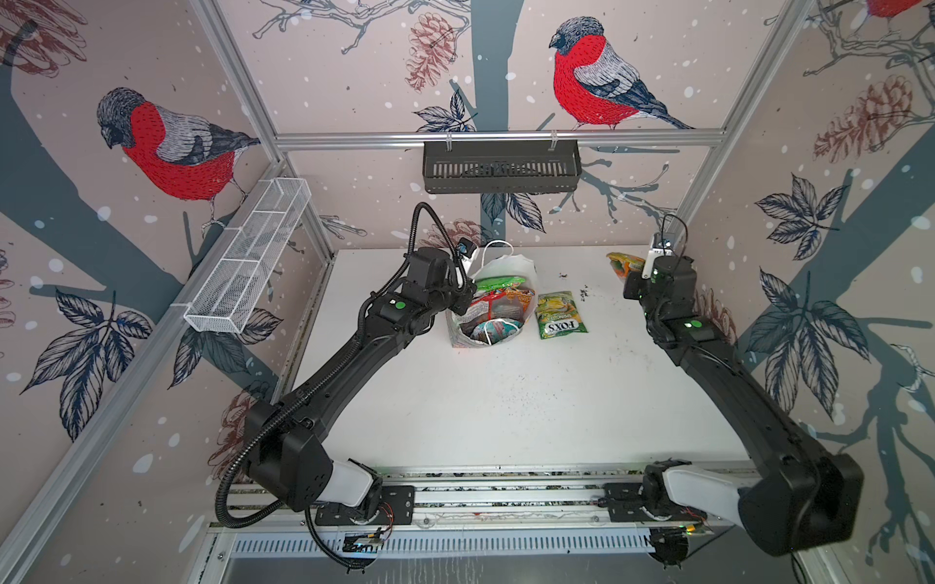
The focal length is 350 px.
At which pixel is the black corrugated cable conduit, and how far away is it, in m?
(405, 260), 0.600 m
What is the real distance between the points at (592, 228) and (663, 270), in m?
0.667
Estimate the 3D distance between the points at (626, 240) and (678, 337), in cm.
76.8
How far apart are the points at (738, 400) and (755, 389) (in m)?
0.030
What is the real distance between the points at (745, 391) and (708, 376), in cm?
4.6
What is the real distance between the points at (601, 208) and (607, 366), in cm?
51.3
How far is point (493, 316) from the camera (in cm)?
92.5
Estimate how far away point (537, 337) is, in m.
1.002
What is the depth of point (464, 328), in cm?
90.4
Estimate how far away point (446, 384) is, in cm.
93.5
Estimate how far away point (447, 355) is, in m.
0.990
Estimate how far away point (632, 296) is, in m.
0.731
